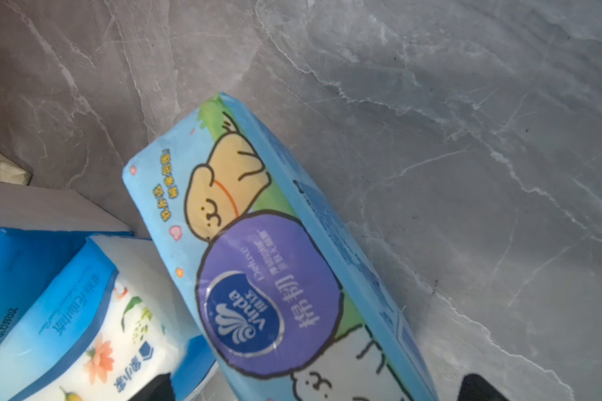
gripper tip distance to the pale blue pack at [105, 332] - 8.8 cm
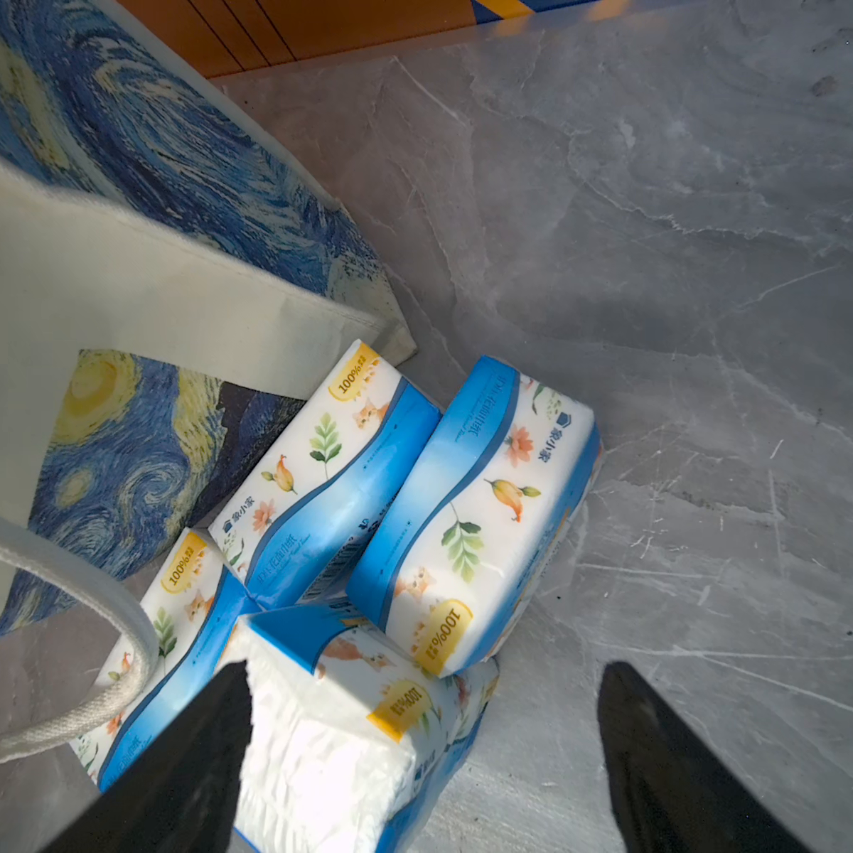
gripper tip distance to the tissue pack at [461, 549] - 12.3 cm
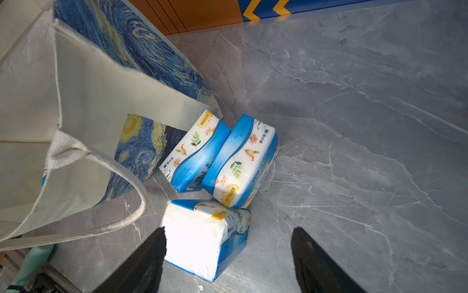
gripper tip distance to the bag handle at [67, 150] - 17.1 cm
